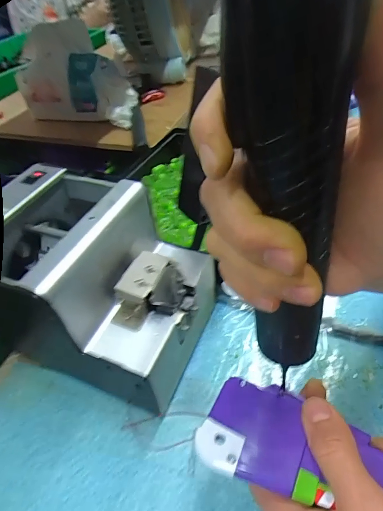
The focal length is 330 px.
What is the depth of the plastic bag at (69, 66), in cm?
56.4
